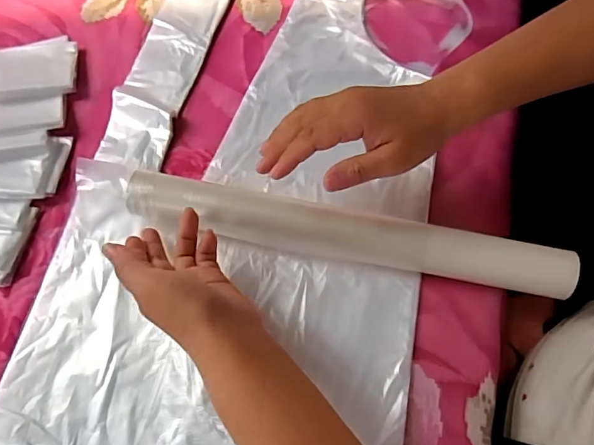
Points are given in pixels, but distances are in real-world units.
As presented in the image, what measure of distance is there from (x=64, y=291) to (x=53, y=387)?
3.00 inches

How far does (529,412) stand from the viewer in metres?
0.36

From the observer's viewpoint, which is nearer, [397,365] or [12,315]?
[397,365]

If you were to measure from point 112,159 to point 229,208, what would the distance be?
13.5cm

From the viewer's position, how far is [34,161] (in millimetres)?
438

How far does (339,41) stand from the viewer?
488mm

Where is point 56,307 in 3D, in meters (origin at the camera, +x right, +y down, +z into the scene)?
(-0.193, 0.070, 0.395)

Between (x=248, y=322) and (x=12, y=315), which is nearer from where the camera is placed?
(x=248, y=322)

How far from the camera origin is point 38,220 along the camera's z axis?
17.02 inches

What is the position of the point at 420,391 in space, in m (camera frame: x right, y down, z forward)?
(0.095, 0.132, 0.355)

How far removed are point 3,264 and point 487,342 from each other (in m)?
0.40

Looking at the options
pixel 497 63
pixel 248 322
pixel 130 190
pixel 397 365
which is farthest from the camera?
pixel 130 190

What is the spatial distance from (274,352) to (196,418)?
0.10m

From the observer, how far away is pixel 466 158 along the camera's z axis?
1.357 feet

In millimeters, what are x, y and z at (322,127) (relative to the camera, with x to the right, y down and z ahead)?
(18, -64, 323)

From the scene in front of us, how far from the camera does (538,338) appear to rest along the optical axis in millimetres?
415

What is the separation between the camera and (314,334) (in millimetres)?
378

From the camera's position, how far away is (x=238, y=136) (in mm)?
449

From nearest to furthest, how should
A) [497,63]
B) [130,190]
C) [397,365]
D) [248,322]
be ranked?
[248,322] < [497,63] < [397,365] < [130,190]

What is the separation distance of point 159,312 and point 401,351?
0.19 m

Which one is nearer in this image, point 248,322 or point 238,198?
point 248,322

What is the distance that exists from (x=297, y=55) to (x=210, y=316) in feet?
1.00

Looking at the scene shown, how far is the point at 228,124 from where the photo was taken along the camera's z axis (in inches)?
18.18
